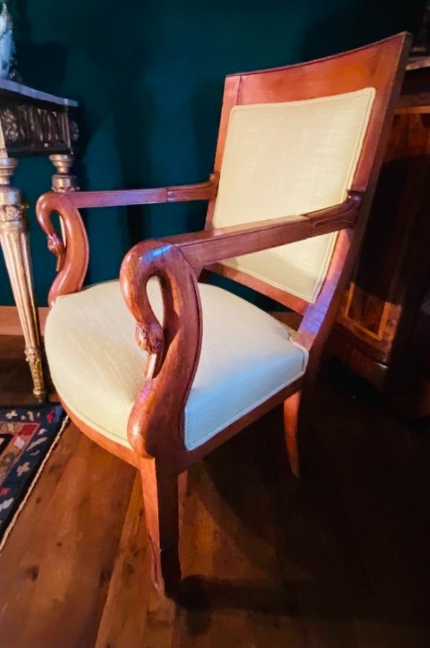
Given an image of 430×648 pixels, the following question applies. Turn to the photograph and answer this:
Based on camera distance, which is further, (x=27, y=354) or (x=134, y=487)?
(x=27, y=354)

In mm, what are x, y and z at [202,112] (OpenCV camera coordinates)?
(-41, -692, 1343)

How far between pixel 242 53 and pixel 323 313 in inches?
37.1

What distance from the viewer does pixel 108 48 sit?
1.28 meters

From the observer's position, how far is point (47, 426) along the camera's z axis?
1169 mm

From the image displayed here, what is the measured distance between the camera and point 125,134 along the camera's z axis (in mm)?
1386

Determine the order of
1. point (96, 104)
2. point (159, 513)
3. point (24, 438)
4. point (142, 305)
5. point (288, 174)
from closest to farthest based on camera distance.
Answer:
point (142, 305) < point (159, 513) < point (288, 174) < point (24, 438) < point (96, 104)

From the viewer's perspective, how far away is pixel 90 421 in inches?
26.1

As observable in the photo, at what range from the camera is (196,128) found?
53.7 inches

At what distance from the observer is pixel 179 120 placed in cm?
136

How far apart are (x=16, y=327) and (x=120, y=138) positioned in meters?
0.86

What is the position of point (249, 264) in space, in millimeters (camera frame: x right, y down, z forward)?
(81, -139, 956)

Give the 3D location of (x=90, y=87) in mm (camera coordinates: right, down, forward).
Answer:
(-403, -765, 1326)

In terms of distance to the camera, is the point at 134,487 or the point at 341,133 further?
the point at 134,487

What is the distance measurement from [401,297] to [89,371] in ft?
2.74

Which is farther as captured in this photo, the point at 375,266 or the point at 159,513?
the point at 375,266

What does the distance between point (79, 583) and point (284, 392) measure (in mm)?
536

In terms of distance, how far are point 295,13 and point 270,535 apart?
142 cm

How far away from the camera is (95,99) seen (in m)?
1.34

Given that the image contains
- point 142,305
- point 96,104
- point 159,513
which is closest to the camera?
point 142,305

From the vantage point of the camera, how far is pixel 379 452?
1.12m

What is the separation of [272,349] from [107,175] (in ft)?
3.36

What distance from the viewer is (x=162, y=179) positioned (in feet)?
4.72
